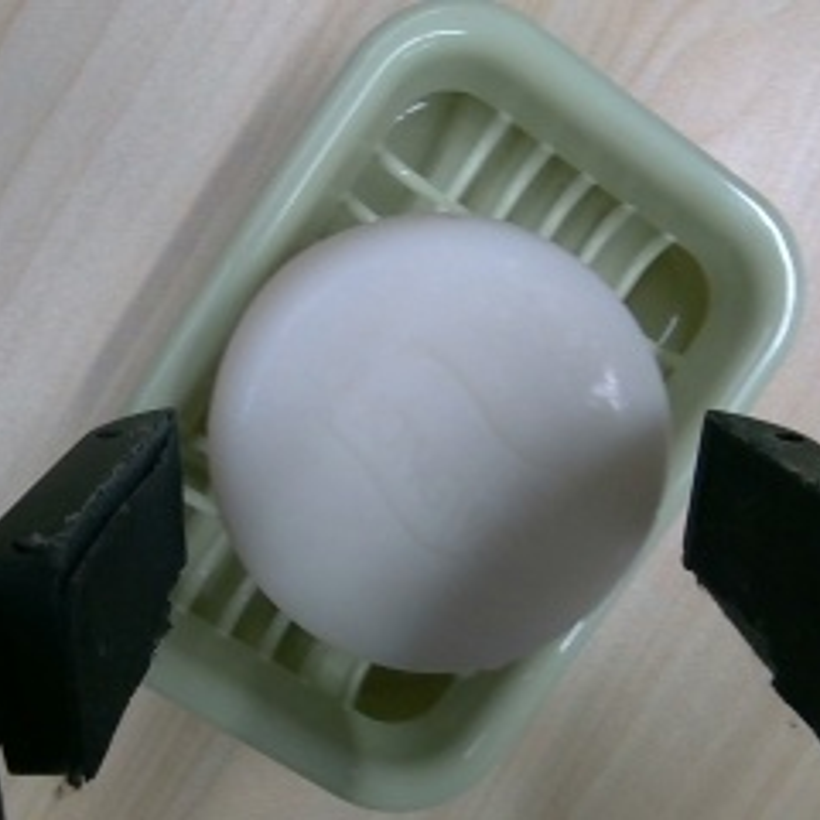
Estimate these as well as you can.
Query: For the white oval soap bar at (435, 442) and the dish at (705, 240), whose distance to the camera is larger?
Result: The dish
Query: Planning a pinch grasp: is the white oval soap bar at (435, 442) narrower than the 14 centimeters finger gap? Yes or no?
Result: Yes
